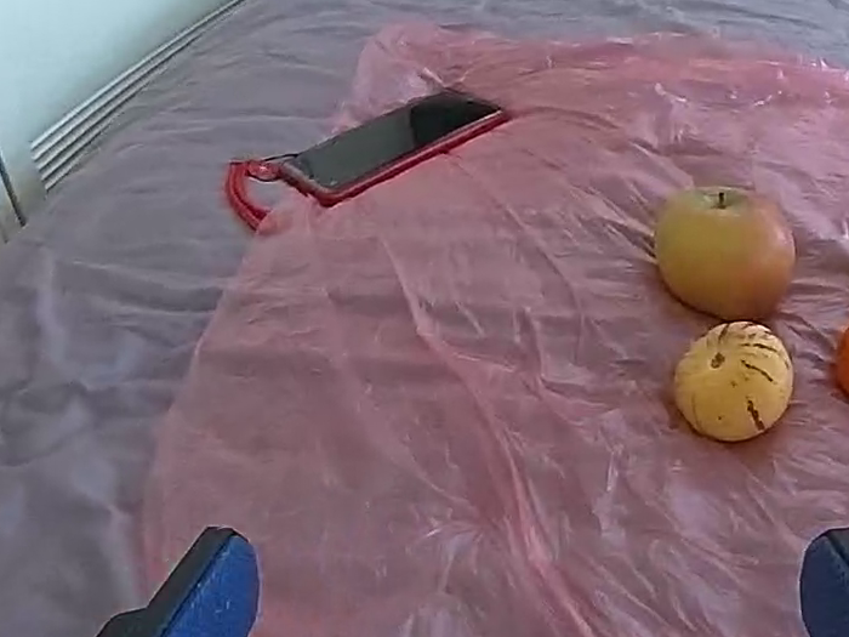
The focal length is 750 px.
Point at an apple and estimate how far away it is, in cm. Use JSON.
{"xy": [723, 244], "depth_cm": 35.1}
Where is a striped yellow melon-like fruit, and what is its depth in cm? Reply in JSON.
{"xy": [736, 375], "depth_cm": 29.7}
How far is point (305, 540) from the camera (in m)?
0.267
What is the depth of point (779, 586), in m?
0.246
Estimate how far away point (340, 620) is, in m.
0.241
